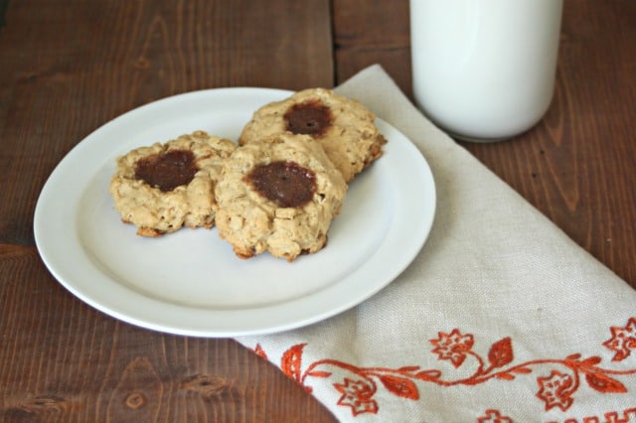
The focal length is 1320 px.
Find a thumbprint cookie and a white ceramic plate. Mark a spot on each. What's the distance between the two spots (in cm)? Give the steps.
Thumbprint cookie: pixel (323, 127), depth ≈ 67.7 cm
White ceramic plate: pixel (207, 261), depth ≈ 63.8 cm
Offset across the image ≈ 8.8 cm
Depth offset = 67.7 - 63.8 = 3.9 cm
Total distance = √(offset across the image² + depth offset²) = √(8.8² + 3.9²) = 9.6 cm
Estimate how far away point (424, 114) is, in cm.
73.9
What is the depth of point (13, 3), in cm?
85.8
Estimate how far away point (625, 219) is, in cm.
67.1
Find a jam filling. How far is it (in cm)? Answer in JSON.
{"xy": [283, 183], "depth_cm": 63.4}
